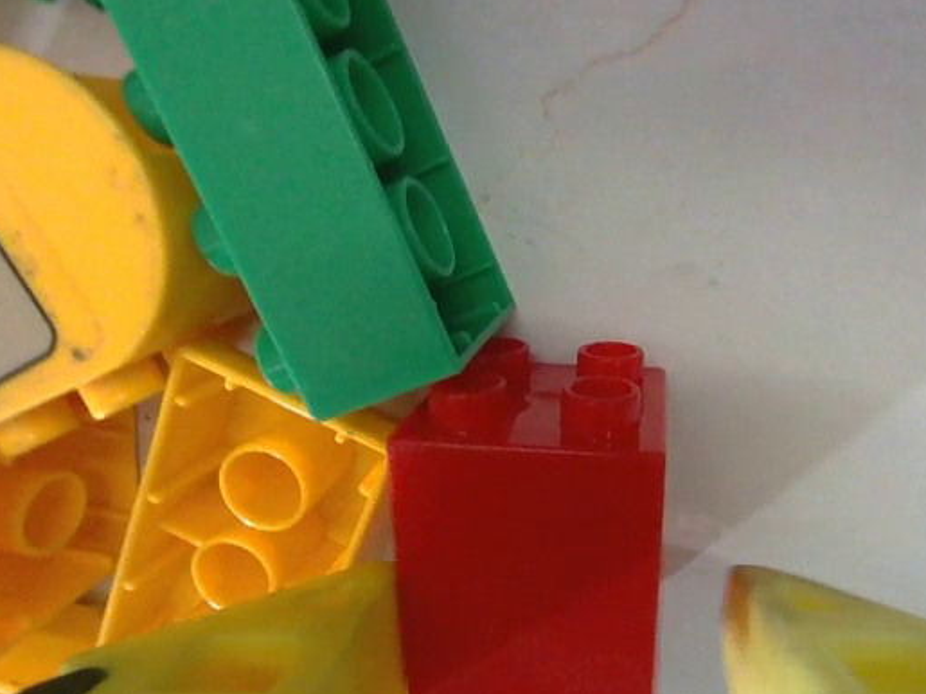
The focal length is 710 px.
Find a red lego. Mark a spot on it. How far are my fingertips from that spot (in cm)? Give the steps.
Where the fingertips would meet: at (571, 597), depth ≈ 9.4 cm
Red lego: at (525, 466), depth ≈ 8.0 cm
Ahead = object depth - fingertip depth = 8.0 - 9.4 = -1.4 cm
Right of the fingertips ≈ -0.5 cm
Down from the fingertips ≈ -2.0 cm
Straight-line distance = √(ahead² + right² + down²) = √((-1.4)² + (-0.5)² + (-2.0)²) = 2.5 cm
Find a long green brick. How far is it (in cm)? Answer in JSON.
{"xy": [279, 80], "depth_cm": 7.0}
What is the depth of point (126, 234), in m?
0.077
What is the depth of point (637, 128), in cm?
9.6
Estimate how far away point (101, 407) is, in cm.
8.7
